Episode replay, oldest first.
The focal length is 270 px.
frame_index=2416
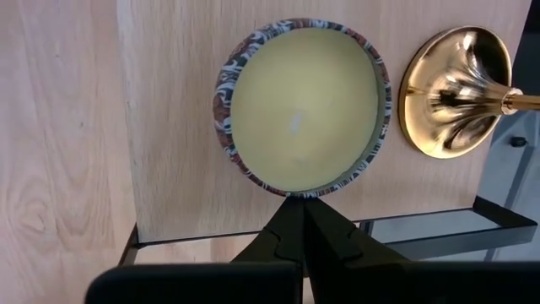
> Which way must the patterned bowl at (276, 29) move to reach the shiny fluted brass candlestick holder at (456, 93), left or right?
right
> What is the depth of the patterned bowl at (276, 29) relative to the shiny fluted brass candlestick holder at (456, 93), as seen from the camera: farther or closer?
closer
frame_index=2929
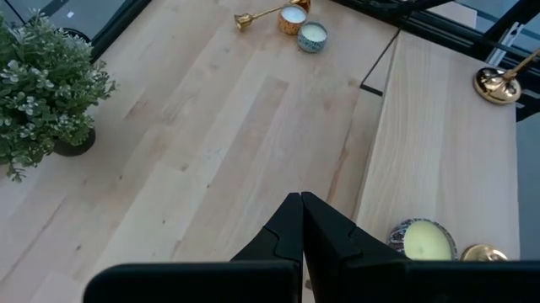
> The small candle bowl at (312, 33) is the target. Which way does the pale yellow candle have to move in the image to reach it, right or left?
left
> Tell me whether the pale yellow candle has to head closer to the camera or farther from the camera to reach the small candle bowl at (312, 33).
farther
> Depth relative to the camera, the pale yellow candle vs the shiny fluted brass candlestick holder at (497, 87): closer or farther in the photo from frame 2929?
closer
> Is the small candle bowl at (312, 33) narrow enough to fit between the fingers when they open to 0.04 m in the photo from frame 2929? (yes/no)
No.
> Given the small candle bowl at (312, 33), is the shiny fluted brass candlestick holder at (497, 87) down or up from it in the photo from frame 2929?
down
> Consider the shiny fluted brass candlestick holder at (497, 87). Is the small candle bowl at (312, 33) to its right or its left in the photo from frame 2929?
left
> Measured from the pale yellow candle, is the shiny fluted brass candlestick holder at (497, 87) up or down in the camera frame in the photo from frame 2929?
up
